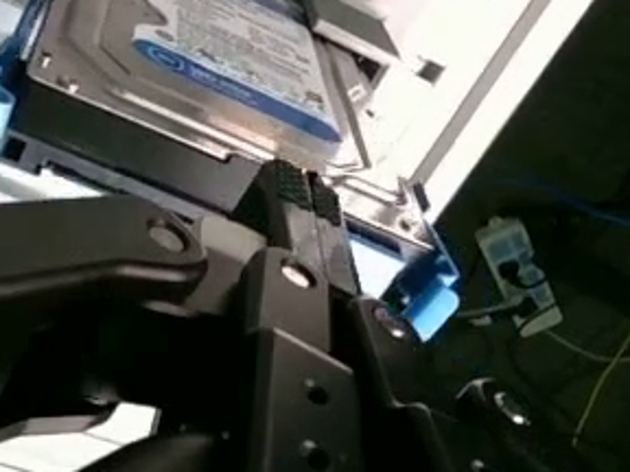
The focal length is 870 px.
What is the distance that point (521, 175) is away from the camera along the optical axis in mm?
1353

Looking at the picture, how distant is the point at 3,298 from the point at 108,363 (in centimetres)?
2.3

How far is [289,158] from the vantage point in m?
0.20

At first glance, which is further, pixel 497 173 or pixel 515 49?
pixel 497 173

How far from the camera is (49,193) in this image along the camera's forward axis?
360 millimetres

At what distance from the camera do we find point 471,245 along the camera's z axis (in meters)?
1.41

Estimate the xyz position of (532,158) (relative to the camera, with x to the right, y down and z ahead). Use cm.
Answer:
(32.4, -11.5, 133.9)

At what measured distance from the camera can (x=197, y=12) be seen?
25.0 centimetres

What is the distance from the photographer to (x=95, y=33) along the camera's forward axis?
0.20 m

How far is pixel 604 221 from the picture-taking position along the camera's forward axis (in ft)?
4.58

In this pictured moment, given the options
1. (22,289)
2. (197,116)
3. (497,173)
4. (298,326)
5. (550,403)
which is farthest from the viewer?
(550,403)

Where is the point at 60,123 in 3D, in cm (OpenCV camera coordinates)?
(-5.3, -2.4, 17.8)

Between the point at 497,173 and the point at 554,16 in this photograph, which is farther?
the point at 497,173

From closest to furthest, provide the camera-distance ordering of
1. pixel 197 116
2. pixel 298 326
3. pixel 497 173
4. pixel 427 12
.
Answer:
1. pixel 298 326
2. pixel 197 116
3. pixel 427 12
4. pixel 497 173

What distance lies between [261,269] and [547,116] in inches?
49.07

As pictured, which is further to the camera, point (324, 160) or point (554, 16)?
point (554, 16)

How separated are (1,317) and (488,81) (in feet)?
0.98

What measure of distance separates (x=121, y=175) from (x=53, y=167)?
0.048ft

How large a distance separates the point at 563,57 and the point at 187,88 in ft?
3.74

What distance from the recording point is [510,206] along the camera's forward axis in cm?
138.0

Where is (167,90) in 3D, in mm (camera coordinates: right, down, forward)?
(-34, -33, 195)

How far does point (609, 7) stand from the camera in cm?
122.6
